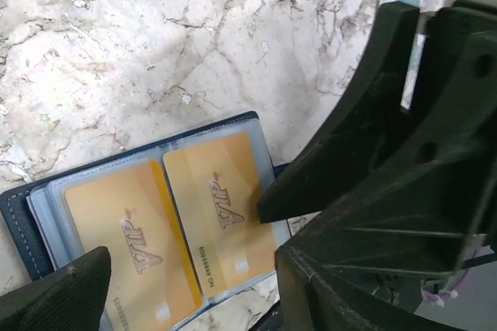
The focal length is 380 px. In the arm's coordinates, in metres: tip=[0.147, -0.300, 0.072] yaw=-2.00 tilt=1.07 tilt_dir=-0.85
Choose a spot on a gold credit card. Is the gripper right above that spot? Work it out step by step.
Gold credit card: pixel (121, 208)
Spot straight below the gripper: (133, 248)
Gap right in the image: about -0.007 m
Gap up in the image: about 0.020 m
Image right, in the arm's axes = (cos(yaw), sin(yaw)) = (cos(-2.00), sin(-2.00)) = (-0.416, -0.909)
Image up, in the arm's axes = (-sin(yaw), cos(yaw)) = (0.909, -0.416)
Move = gap right * image right + gap up * image up = -0.007 * (-0.416, -0.909) + 0.020 * (0.909, -0.416) = (0.021, -0.002) m
Target = tip + move = (0.147, -0.300) + (0.021, -0.002) = (0.168, -0.302) m
Distance to move = sqrt(0.021^2 + (-0.002)^2) = 0.021 m
Lined up (within 0.02 m)? 0.021 >= 0.02, so no
